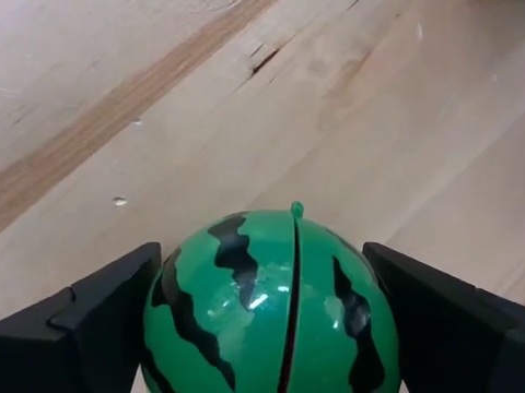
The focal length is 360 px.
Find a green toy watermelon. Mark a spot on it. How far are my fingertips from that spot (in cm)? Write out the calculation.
Where the fingertips would meet: at (269, 261), depth ≈ 11.0 cm
Green toy watermelon: at (269, 321), depth ≈ 6.5 cm
Ahead = object depth - fingertip depth = 6.5 - 11.0 = -4.5 cm
Right of the fingertips ≈ -0.4 cm
Down from the fingertips ≈ 0.4 cm
Total distance = √(ahead² + right² + down²) = √((-4.5)² + (-0.4)² + 0.4²) = 4.5 cm
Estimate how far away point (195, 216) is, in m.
0.115
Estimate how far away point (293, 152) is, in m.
0.119
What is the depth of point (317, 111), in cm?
11.9
